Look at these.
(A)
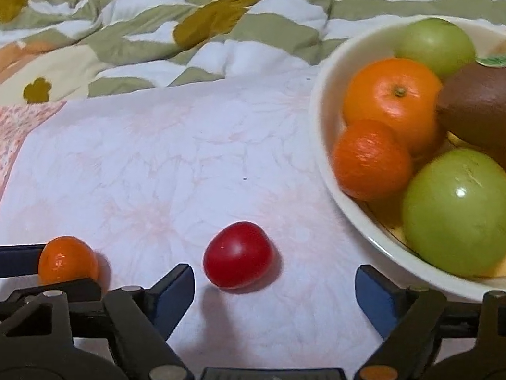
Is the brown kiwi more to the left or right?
right
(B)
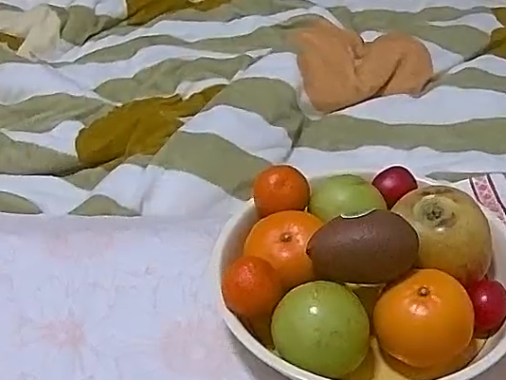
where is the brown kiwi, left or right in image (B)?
right
